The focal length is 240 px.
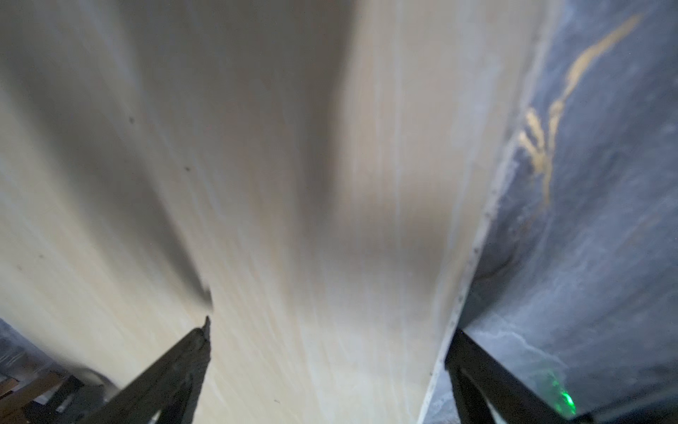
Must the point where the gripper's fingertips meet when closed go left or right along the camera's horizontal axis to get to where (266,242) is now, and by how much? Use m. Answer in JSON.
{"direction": "left", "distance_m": 0.023}

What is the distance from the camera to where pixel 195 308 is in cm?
11.8

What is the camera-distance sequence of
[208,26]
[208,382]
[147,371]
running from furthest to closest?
[208,382] > [147,371] > [208,26]

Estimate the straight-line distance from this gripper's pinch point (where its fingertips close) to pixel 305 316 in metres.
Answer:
0.014

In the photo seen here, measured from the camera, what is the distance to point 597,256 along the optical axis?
66 mm

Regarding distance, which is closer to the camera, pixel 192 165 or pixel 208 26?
pixel 208 26

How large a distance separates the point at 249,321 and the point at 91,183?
8.0 cm

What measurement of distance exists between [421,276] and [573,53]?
6.1cm

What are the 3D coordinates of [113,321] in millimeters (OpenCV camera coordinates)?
(-131, 65, 145)

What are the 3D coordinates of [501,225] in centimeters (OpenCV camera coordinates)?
(4.9, 0.5, 6.6)

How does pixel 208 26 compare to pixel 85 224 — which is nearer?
pixel 208 26

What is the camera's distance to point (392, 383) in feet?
0.383

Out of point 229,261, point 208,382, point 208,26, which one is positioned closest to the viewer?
point 208,26

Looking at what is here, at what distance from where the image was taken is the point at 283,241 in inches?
3.24

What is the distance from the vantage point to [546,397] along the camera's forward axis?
100 millimetres

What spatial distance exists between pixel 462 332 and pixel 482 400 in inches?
0.79

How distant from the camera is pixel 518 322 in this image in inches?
3.25

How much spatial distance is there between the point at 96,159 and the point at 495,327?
5.81 inches

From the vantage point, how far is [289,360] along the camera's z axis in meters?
0.126

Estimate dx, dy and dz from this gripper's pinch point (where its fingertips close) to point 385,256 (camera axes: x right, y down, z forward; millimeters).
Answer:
(18, -36, -18)

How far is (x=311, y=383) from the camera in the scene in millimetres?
134

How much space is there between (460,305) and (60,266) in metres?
0.189

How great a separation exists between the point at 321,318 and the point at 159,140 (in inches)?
3.28

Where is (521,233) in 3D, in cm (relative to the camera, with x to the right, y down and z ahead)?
(5.4, 0.7, 6.7)

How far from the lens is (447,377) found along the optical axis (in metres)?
0.105

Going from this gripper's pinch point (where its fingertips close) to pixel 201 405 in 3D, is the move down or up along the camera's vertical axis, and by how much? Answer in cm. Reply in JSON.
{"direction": "down", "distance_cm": 10.2}
